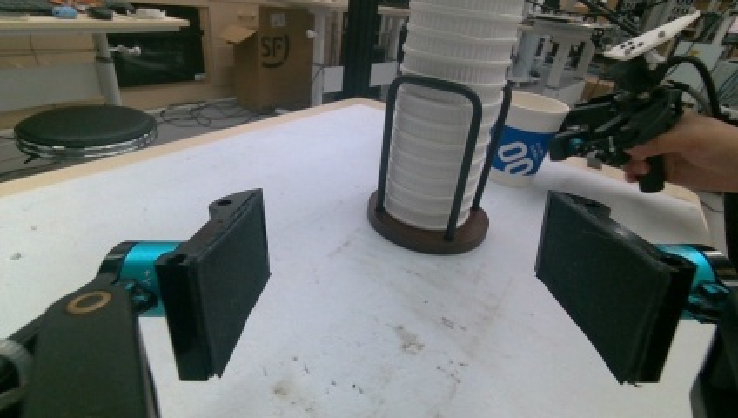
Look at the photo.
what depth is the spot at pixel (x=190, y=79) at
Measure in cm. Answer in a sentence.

The photo places the spot at pixel (x=190, y=79) at a depth of 254.0 centimetres.

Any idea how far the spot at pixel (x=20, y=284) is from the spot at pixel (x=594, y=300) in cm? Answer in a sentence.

The segment joining the spot at pixel (x=20, y=284) and the spot at pixel (x=594, y=300) has a length of 29.9 centimetres.

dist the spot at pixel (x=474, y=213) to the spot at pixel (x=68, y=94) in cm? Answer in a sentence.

Going straight from the spot at pixel (x=474, y=213) to the spot at pixel (x=68, y=94) covers 185.7 centimetres.

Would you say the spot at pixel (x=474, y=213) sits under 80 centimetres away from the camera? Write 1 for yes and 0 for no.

1

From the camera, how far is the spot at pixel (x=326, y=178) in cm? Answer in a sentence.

In this image, the depth of the spot at pixel (x=326, y=178) is roughly 39.6 centimetres.

